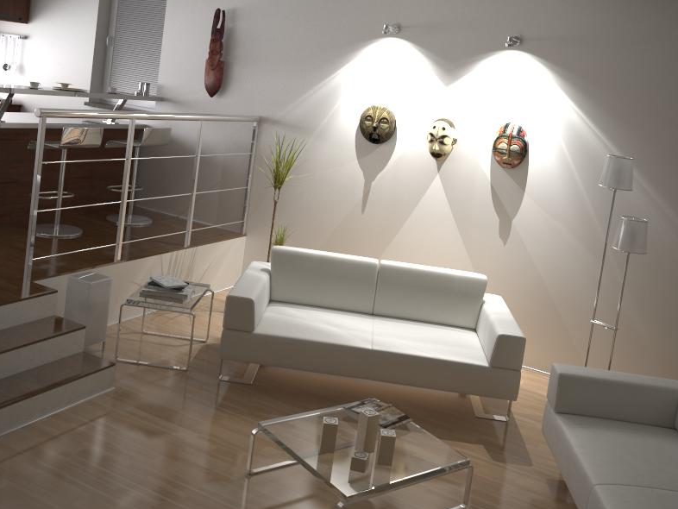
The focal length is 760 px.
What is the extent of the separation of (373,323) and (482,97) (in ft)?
6.23

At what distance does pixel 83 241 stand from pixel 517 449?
3.43m

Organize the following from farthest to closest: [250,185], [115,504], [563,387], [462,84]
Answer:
[250,185] > [462,84] > [563,387] > [115,504]

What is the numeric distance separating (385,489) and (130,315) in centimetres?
288

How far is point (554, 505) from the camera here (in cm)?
386

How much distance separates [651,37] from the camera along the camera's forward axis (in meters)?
4.92

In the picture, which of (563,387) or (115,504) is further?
(563,387)

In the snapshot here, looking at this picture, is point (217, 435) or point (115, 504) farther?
point (217, 435)

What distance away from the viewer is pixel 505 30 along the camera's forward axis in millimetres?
5370

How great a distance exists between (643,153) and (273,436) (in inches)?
124

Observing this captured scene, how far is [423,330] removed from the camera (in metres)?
4.90

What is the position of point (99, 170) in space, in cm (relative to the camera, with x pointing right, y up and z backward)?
(-212, 75, -671)

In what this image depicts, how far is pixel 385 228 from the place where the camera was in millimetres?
6059

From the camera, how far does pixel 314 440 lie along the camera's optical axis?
11.9 feet

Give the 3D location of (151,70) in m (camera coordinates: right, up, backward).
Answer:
(-1.80, 1.76, -7.13)

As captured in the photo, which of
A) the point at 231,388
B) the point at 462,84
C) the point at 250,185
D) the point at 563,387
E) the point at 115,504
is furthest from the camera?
the point at 250,185

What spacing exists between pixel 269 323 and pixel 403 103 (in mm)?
2157

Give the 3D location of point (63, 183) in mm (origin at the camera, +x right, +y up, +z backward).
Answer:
(-2122, 551, -5844)

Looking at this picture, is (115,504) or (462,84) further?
(462,84)

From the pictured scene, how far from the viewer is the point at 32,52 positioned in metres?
7.64

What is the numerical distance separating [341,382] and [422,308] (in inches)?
28.0

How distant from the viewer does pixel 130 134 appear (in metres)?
5.15

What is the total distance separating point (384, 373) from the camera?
14.9 ft
